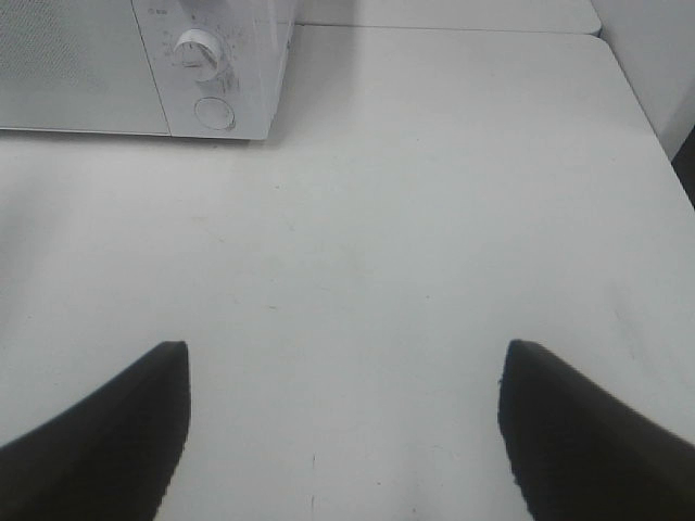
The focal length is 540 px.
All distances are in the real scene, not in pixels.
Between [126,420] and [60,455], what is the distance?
0.047ft

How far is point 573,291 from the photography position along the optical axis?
0.435 metres

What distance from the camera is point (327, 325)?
41.1 cm

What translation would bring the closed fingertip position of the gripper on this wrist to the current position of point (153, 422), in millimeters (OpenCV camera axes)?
(-35, 1, -22)

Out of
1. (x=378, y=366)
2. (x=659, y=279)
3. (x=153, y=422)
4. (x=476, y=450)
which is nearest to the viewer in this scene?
(x=153, y=422)

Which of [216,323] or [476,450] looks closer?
[476,450]

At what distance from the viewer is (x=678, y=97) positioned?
1.744ft

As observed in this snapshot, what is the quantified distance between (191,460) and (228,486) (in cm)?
3.0

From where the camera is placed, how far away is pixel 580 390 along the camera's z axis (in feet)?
0.309

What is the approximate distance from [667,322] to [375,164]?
0.913ft

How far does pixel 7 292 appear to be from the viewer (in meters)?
0.426

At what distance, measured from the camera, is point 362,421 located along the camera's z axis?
0.364m

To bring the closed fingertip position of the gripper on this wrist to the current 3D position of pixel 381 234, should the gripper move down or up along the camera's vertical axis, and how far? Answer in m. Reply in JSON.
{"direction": "up", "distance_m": 0.036}

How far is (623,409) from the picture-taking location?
9.0 cm

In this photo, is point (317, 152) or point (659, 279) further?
point (317, 152)

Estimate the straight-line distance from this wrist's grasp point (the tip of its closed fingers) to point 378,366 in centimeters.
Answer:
27.7

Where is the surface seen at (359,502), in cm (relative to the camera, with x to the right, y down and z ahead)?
(0.8, 15.9, 33.3)

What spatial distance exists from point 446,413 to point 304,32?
1.641ft

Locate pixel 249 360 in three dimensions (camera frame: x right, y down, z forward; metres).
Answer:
(-0.071, 0.087, 0.391)

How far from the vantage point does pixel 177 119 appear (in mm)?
505

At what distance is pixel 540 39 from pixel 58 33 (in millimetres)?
531

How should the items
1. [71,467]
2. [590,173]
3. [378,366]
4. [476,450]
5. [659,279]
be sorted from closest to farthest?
[71,467] → [476,450] → [378,366] → [659,279] → [590,173]

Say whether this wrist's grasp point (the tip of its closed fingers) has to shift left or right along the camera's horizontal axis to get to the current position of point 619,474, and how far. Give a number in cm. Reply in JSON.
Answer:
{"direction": "right", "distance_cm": 3.8}

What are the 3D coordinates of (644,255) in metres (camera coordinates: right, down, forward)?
(0.250, 0.013, 0.460)

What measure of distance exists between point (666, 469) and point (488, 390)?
1.063 ft

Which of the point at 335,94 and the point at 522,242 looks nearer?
the point at 522,242

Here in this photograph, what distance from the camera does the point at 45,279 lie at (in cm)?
43.4
